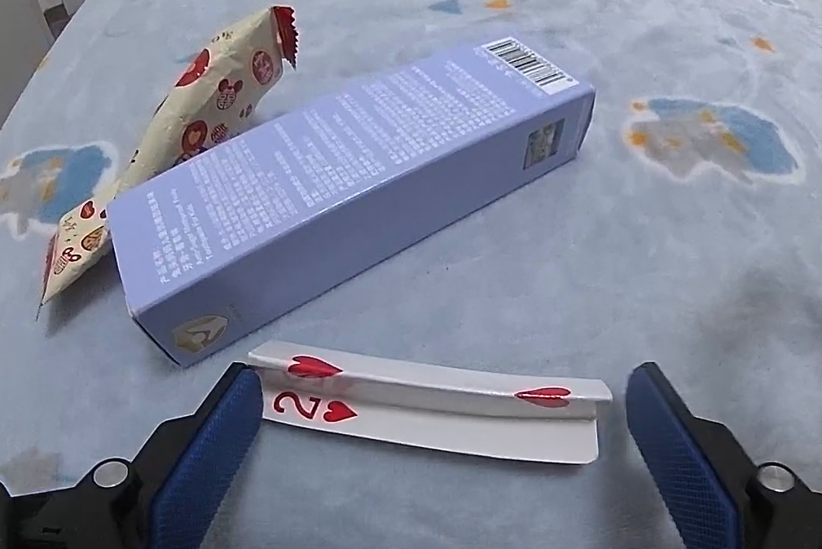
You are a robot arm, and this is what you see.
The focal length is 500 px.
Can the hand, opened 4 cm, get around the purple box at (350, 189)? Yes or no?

no

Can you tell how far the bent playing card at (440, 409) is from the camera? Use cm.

11.7

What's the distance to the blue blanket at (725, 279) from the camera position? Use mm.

144

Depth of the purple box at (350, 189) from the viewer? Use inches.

4.8

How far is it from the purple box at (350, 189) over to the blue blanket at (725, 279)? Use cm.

11.9

